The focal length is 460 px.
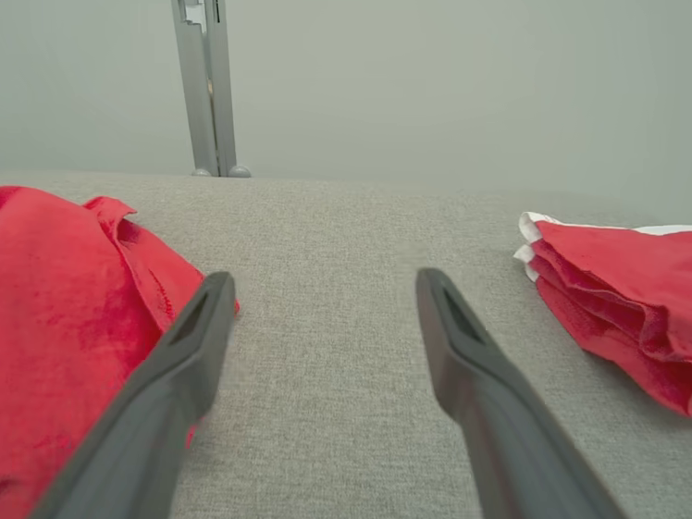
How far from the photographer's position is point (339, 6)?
2.098 feet

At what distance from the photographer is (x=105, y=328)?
0.624 feet

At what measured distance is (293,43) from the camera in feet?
2.187

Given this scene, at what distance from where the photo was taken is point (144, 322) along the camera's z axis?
0.205m

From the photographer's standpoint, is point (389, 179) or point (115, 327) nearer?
point (115, 327)

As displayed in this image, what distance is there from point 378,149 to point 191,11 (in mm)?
356

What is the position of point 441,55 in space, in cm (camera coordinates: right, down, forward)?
(14.2, -30.5, 68.2)

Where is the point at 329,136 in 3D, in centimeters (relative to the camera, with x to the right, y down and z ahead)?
(-2.8, -20.4, 75.1)

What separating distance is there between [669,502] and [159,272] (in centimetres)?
25.5

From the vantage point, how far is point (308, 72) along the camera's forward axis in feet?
2.267

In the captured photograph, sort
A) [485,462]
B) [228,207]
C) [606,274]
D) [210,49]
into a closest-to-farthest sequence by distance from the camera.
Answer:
[485,462]
[606,274]
[228,207]
[210,49]

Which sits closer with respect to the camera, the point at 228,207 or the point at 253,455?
the point at 253,455

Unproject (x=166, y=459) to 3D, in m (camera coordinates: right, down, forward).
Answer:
(-0.028, 0.031, 0.068)

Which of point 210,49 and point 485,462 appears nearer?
point 485,462

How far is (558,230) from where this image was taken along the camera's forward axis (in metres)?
0.312

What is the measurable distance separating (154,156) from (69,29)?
22.5 cm

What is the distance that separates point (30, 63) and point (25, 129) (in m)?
0.116

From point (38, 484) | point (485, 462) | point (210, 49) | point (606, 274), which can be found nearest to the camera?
point (485, 462)

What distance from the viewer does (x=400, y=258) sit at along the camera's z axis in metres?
0.331

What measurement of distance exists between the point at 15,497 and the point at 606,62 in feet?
2.721

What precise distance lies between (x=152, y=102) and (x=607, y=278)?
0.687 metres

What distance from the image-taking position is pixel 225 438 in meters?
0.203

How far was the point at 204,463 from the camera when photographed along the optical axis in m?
0.193
